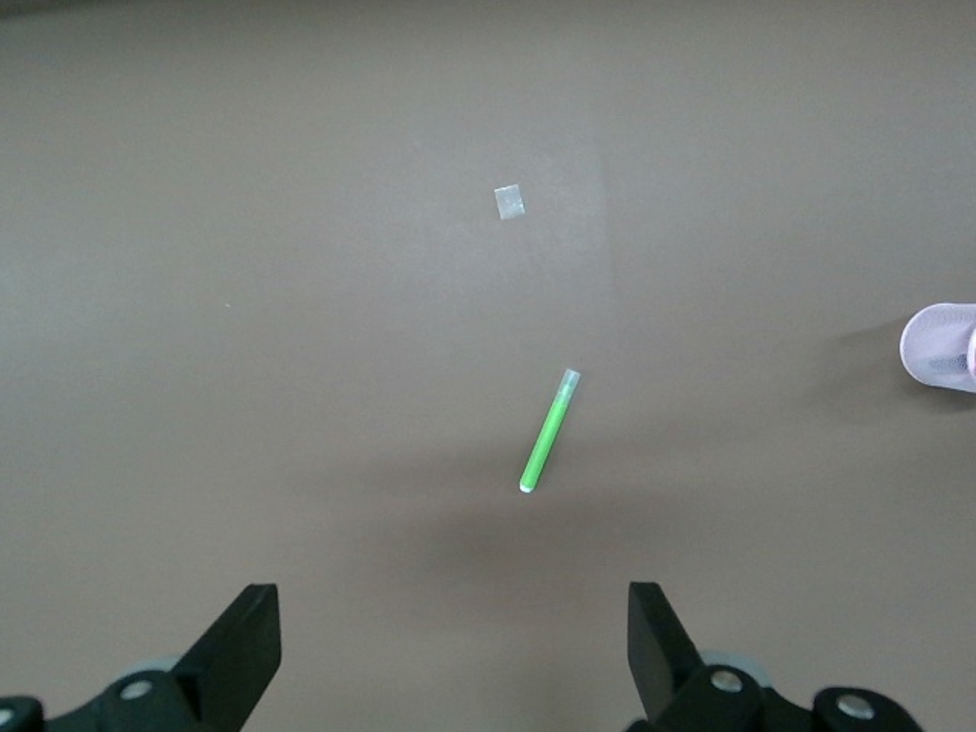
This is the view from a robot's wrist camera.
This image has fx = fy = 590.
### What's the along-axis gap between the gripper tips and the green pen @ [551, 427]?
42.2 centimeters.

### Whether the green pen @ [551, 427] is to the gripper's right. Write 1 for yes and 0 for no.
1

